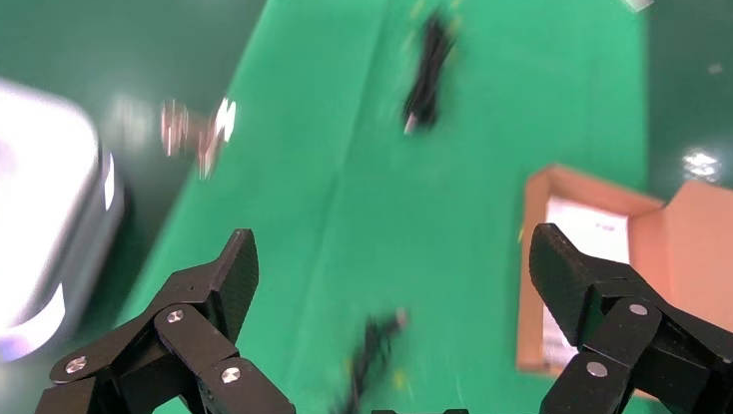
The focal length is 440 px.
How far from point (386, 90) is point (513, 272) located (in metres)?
0.268

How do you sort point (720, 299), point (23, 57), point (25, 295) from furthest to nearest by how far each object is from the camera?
point (720, 299) > point (23, 57) > point (25, 295)

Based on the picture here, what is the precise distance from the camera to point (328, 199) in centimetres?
46.9

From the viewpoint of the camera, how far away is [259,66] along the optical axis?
0.490 metres

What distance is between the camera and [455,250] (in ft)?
1.638

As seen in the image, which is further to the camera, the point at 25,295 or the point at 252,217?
the point at 252,217

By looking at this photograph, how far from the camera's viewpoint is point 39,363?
35.0cm

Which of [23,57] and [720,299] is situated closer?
[23,57]

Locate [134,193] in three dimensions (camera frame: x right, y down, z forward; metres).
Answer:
(-0.220, -0.013, 0.411)

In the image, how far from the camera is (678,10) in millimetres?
784

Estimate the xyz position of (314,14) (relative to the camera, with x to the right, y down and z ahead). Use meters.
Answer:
(-0.064, -0.235, 0.533)

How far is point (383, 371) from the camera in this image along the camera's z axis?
1.422 ft

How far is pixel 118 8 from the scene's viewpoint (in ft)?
1.509

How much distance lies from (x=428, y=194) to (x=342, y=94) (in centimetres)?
15.5

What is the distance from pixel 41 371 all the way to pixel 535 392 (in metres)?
0.478

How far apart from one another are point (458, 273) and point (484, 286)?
1.39 inches

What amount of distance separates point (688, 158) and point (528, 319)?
0.418 metres

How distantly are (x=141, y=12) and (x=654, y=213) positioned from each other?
0.660 meters

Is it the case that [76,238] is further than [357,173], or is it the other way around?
[357,173]

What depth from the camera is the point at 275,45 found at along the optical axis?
0.503 meters

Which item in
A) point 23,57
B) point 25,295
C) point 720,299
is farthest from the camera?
point 720,299

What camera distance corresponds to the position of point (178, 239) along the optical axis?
0.410m

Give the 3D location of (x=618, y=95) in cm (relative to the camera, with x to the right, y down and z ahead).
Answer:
(38.4, -17.0, 66.4)
